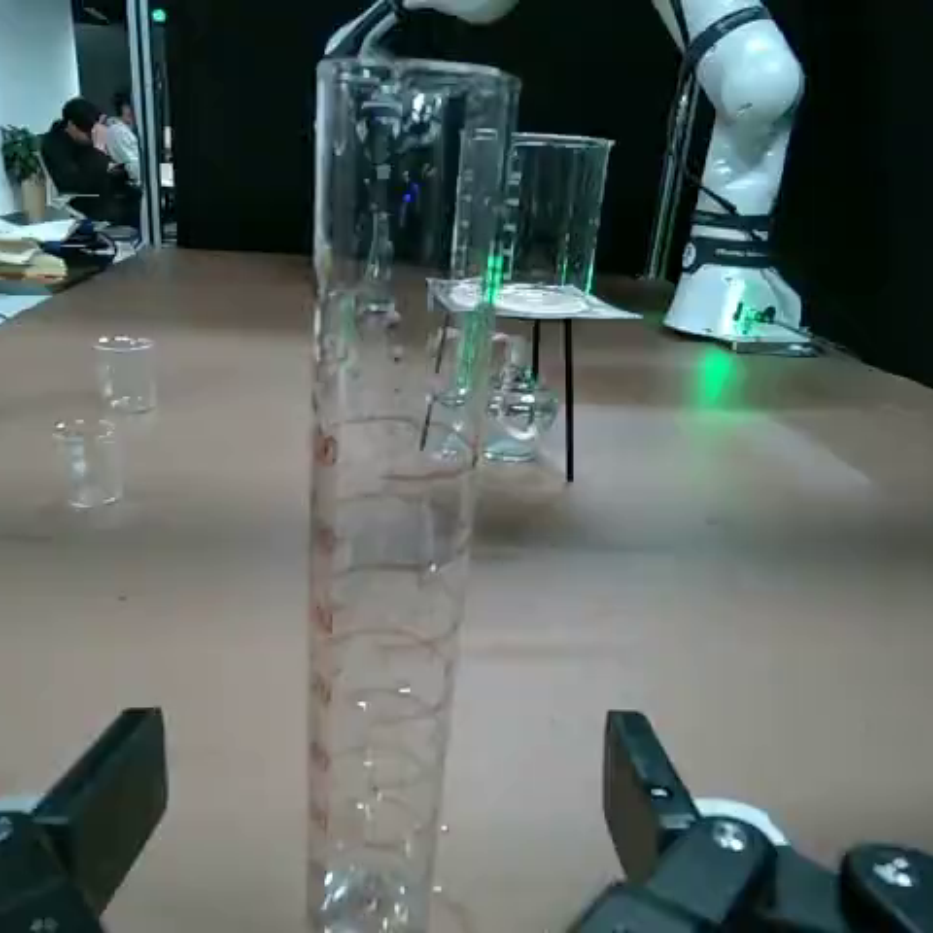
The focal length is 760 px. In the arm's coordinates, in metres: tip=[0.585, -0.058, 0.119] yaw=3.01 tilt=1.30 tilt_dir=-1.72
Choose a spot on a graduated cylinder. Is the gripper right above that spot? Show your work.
Graduated cylinder: pixel (393, 486)
Going straight down, the gripper lands at: (389, 721)
Offset right in the picture ≈ -0.002 m
Offset up in the picture ≈ 0.005 m
Picture right, in the arm's axes = (cos(yaw), sin(yaw)) = (cos(3.01), sin(3.01)) = (-0.991, 0.131)
Picture up, in the arm's axes = (-sin(yaw), cos(yaw)) = (-0.131, -0.991)
Move = offset right * picture right + offset up * picture up = -0.002 * (-0.991, 0.131) + 0.005 * (-0.131, -0.991) = (0.001, -0.005) m
Goal = tip + move = (0.585, -0.058) + (0.001, -0.005) = (0.586, -0.063) m
Length of the move = sqrt(0.001^2 + (-0.005)^2) = 0.005 m
Lined up (within 0.02 m)? 0.005 < 0.02, so yes
